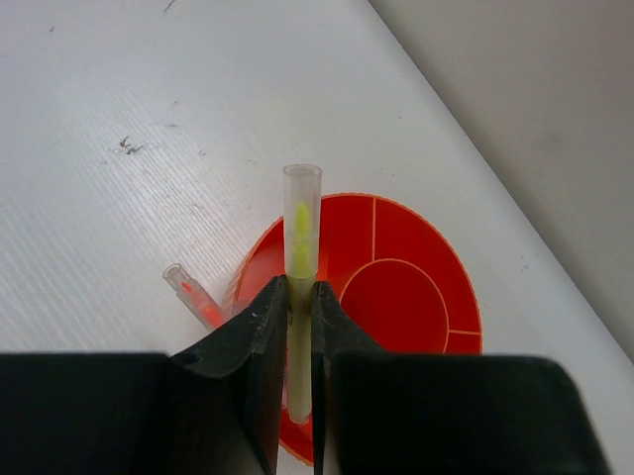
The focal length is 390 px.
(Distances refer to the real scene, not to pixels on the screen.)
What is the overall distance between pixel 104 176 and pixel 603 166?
39.8cm

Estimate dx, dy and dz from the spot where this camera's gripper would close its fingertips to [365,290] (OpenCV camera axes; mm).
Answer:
(33, 8, 58)

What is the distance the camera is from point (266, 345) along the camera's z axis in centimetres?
8.6

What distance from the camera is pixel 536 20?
0.302m

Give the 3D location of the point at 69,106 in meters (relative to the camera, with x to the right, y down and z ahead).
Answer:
(-0.172, -0.097, 0.270)

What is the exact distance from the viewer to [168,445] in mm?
39

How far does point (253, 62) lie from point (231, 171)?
105 millimetres

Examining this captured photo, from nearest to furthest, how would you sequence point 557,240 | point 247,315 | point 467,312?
point 247,315, point 467,312, point 557,240

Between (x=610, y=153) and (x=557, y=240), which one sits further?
(x=557, y=240)

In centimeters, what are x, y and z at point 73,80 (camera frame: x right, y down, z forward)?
(-17.2, -11.7, 27.5)

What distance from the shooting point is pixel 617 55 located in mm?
278

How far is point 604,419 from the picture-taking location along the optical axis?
0.374 meters

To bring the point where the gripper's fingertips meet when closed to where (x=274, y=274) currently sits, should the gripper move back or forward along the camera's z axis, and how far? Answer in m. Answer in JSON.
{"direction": "forward", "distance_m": 0.053}

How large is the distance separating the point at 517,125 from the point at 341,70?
17.4 cm

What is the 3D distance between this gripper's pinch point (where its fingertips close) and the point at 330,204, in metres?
0.081

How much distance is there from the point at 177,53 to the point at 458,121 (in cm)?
28.0

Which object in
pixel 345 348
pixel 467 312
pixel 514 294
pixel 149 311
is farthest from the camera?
pixel 514 294

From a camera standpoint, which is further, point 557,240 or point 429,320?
point 557,240

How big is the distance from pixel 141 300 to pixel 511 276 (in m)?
0.331

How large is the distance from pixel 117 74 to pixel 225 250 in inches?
6.14

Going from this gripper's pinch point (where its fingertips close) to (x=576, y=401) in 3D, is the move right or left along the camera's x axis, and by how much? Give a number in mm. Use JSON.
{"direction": "right", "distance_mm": 27}

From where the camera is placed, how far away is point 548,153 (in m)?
0.356

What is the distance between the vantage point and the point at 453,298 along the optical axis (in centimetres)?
23.5

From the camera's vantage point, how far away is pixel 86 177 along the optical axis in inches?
10.36

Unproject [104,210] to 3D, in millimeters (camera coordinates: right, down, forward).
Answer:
(-142, -23, 262)

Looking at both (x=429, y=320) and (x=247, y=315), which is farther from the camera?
(x=429, y=320)

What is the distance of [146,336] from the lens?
0.252 metres
